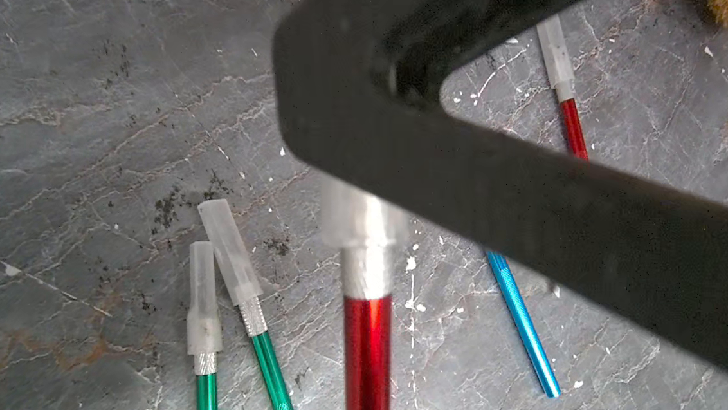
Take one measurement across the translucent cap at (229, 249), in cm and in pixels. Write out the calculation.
Physical size ≈ 4.0 cm
Edges: (211, 200), (248, 300)
Apparent size = sqrt((248 - 211)^2 + (300 - 200)^2) = 107 px
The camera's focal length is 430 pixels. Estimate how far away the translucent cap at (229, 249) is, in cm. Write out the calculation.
Depth = focal length * physical size / apparent size = 430 * 4.0 / 107 = 16.1 cm
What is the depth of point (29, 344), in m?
0.155
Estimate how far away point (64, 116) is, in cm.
16.5
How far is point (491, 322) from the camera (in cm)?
21.7
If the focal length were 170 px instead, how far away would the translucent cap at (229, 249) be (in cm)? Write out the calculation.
Depth = focal length * physical size / apparent size = 170 * 4.0 / 107 = 6.4 cm
